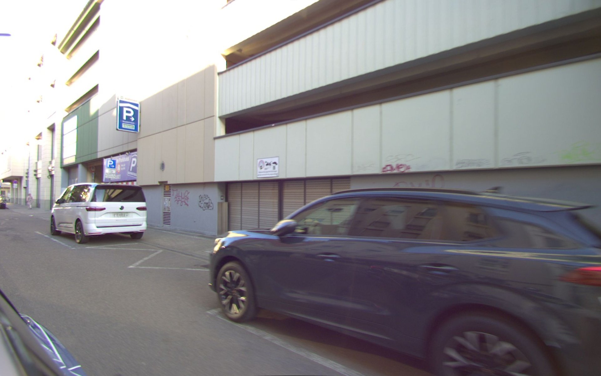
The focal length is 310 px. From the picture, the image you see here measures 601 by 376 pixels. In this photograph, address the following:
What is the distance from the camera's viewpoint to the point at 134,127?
53.0 feet

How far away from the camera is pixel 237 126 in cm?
1710

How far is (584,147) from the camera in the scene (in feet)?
15.7

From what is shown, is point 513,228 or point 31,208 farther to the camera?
point 31,208

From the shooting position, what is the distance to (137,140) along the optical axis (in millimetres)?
16818

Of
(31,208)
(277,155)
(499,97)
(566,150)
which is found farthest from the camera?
(31,208)

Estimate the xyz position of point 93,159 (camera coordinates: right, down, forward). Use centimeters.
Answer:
(-1430, -191, 2209)

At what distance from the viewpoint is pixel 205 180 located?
39.2 feet

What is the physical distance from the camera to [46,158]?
106 ft

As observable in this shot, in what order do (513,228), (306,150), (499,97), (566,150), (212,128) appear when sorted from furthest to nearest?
(212,128), (306,150), (499,97), (566,150), (513,228)

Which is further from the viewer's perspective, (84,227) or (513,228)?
(84,227)

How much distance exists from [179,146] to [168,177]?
1.59 meters

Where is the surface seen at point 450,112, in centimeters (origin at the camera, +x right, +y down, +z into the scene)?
(300, -141, 606)

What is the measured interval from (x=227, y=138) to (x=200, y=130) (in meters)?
1.90

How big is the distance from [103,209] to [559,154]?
11237mm

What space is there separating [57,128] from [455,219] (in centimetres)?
3617

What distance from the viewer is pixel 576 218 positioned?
6.28ft

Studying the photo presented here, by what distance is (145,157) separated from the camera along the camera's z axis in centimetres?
1589

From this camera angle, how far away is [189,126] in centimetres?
1284

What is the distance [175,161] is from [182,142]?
0.99 meters

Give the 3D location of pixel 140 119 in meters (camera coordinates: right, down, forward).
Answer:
(-8.12, -3.43, 16.35)

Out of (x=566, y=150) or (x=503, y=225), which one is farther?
(x=566, y=150)

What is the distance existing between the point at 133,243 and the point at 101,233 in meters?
1.26
